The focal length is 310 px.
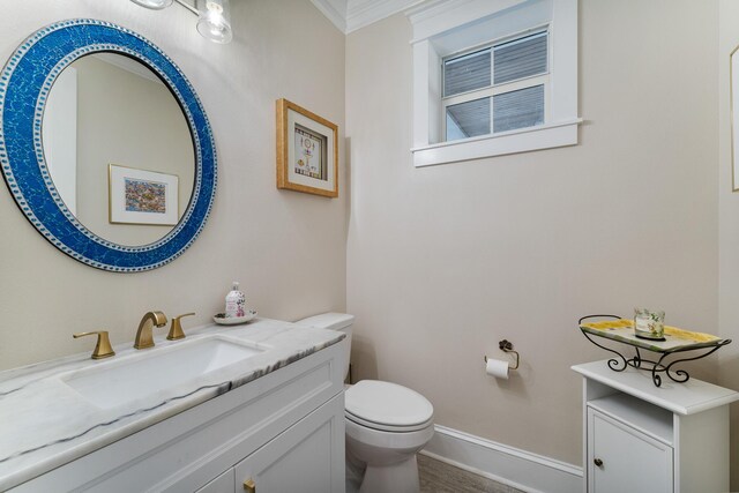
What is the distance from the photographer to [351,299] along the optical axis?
2.09m

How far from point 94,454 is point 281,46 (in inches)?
69.7

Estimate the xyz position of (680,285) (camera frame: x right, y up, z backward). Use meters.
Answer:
(1.27, -0.16, -1.26)

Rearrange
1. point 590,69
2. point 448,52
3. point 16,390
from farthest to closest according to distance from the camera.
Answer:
point 448,52 > point 590,69 > point 16,390

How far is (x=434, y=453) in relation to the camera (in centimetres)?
180

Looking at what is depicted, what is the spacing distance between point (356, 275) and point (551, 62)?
1594mm

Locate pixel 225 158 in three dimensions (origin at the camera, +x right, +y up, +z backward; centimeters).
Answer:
(-62, 38, -134)

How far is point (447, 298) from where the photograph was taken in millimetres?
1756

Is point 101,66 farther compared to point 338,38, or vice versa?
point 338,38

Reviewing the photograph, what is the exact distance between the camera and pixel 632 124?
1.33 metres

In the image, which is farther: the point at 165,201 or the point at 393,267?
the point at 393,267

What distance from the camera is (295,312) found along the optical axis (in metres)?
1.68

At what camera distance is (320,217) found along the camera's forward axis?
1883mm

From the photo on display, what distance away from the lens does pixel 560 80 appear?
4.76ft

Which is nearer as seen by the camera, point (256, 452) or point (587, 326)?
point (256, 452)

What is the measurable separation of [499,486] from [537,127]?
1.80 meters

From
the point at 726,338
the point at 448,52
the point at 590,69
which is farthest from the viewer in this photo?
the point at 448,52

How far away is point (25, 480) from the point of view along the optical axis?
0.45 m

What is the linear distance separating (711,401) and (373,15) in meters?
2.42

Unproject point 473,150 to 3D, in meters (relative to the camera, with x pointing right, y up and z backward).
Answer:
(0.56, 0.51, -1.65)

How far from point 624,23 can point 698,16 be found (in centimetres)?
24

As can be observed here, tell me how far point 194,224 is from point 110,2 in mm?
739

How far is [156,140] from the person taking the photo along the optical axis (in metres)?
1.11
